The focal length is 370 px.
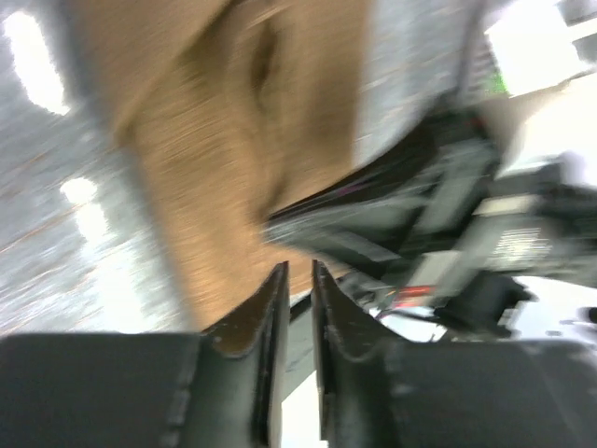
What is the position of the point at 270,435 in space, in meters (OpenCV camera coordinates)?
(-0.007, 0.045, 0.078)

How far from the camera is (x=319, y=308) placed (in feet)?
0.33

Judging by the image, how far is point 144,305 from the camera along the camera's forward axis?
7.75 inches

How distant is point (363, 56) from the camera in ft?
0.81

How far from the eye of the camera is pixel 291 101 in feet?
0.70

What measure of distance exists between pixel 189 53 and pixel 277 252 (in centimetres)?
14.0

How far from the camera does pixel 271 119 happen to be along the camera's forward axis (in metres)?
0.21

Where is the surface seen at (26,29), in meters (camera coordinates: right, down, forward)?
(-0.088, -0.062, 0.115)

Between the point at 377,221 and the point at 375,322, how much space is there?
0.11m

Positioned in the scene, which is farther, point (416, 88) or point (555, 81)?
point (416, 88)

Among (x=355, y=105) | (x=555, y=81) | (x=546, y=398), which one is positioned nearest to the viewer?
(x=546, y=398)

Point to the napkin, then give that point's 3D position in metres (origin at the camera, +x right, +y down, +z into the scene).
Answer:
(233, 140), at (-0.037, -0.045, 0.194)

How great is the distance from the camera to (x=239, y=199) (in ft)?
0.69

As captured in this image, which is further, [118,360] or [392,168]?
[392,168]

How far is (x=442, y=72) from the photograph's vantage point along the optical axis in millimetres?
351

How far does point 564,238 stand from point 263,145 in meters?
0.16

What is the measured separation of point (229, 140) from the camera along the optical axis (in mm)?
192

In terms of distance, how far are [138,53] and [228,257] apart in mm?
118
